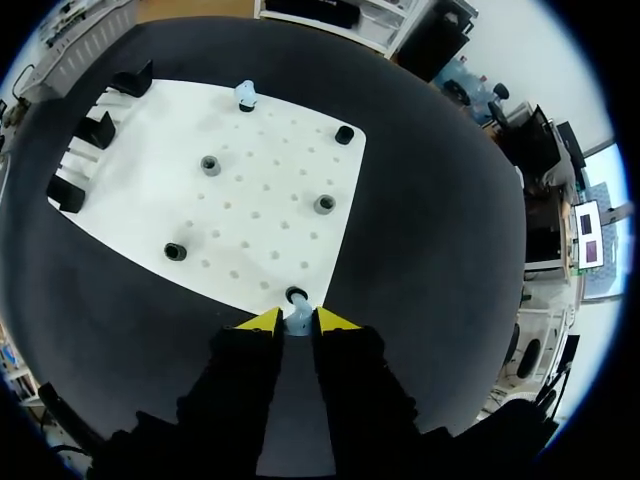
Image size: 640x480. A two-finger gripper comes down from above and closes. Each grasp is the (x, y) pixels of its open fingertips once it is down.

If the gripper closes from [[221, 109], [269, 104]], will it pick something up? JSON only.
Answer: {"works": true}

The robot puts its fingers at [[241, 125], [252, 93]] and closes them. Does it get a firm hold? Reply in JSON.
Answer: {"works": true}

